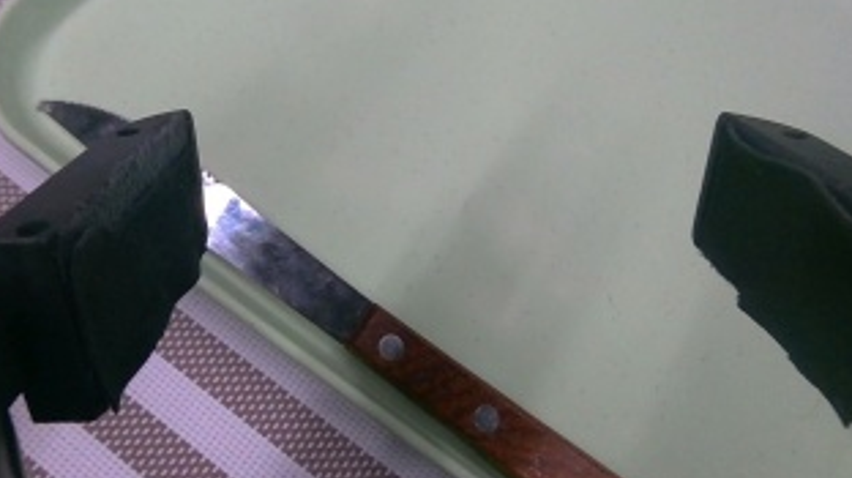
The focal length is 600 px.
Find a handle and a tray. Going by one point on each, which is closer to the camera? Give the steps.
Handle: pixel (547, 465), depth ≈ 13.7 cm
Tray: pixel (454, 28), depth ≈ 18.8 cm
Depths: 13.7 < 18.8
Closer to the camera: handle
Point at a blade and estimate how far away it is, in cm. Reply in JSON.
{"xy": [249, 241], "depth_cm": 15.7}
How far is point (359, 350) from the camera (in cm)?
14.4
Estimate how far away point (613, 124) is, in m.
0.18
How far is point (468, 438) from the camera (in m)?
0.14
